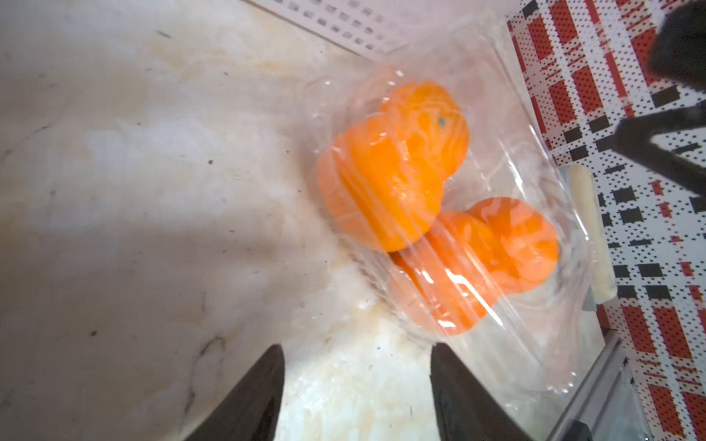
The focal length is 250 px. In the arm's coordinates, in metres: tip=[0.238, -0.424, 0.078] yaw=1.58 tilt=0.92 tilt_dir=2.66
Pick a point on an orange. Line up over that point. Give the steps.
Orange: at (427, 127)
Spot straight below the gripper: (299, 338)
Offset right in the image ≈ 0.040 m
Offset up in the image ≈ 0.107 m
Image right, in the arm's axes = (cos(yaw), sin(yaw)) = (cos(1.58), sin(1.58)) = (-0.009, 1.000)
Image up, in the arm's axes = (-sin(yaw), cos(yaw)) = (-1.000, -0.009)
Move = offset right · image right + offset up · image up = 0.040 · (-0.009, 1.000) + 0.107 · (-1.000, -0.009) = (-0.107, 0.039) m
New position = tip + move = (0.238, -0.424) + (-0.107, 0.039) = (0.131, -0.385) m
Length of the move = √((-0.107)² + 0.039²) = 0.114 m
Lined up before moving (within 0.02 m)? 0.114 ≥ 0.02, so no
